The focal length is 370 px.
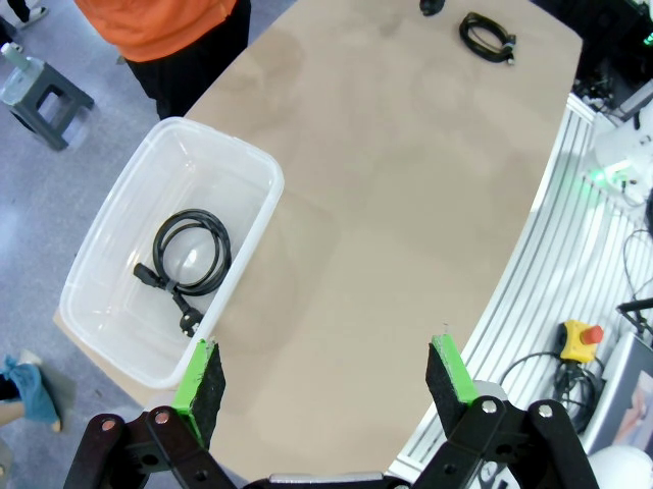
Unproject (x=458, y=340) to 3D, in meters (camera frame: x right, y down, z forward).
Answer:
(0.204, 0.136, 0.531)

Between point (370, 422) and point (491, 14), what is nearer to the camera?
point (370, 422)

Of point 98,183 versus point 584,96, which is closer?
point 98,183

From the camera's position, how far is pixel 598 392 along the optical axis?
622 mm

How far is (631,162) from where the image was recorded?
65.4 centimetres

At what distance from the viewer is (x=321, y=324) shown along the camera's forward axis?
53.2 centimetres

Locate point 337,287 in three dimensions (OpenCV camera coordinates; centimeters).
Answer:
(1.8, 5.3, 54.3)

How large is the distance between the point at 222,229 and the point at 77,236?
4.566 ft

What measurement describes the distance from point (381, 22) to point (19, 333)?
6.523 ft

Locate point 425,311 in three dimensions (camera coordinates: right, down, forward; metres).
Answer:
(0.151, 0.089, 0.538)

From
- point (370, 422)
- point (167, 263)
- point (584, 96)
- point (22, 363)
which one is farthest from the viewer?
point (584, 96)

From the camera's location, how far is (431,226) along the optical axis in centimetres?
56.4

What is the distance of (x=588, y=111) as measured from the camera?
801 mm

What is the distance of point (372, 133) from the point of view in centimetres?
59.4

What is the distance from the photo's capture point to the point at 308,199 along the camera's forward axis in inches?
22.38

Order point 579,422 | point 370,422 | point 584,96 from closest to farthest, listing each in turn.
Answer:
point 370,422 → point 579,422 → point 584,96

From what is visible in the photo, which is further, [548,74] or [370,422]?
[548,74]

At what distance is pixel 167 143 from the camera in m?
0.486

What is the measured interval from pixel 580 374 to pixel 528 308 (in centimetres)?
19.7

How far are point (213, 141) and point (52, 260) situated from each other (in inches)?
59.89

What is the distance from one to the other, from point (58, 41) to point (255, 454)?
2686mm

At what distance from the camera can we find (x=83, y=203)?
1.496 meters

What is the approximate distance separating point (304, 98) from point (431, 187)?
0.265m
